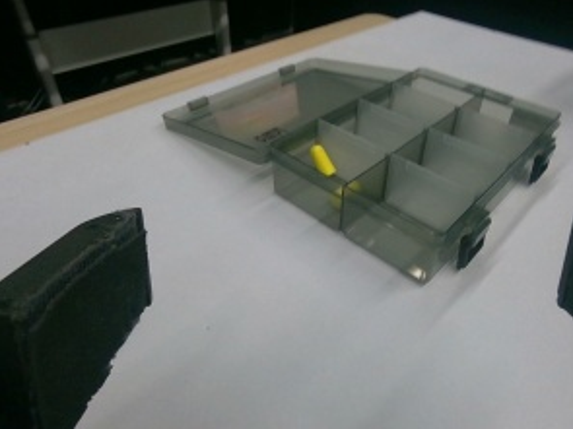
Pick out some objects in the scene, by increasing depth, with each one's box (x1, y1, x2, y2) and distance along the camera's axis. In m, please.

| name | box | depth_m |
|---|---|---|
| gray plastic compartment box | [163, 60, 559, 283] | 0.268 |
| yellow earplug | [311, 144, 336, 177] | 0.312 |

